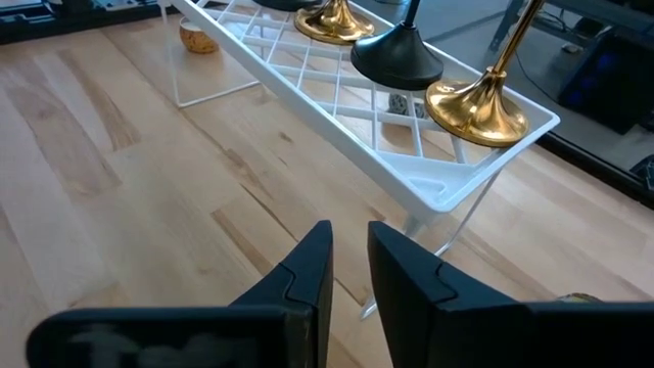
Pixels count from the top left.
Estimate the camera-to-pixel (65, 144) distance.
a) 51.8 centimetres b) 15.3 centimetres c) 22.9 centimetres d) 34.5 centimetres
d) 34.5 centimetres
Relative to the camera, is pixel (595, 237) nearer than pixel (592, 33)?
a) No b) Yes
b) Yes
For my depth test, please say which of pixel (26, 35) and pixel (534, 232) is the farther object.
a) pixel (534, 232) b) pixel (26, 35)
b) pixel (26, 35)
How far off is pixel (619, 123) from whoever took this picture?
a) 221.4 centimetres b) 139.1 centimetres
a) 221.4 centimetres
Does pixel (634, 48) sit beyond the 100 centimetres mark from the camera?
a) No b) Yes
b) Yes
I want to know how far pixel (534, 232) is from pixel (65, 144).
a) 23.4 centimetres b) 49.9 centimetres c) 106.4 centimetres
b) 49.9 centimetres
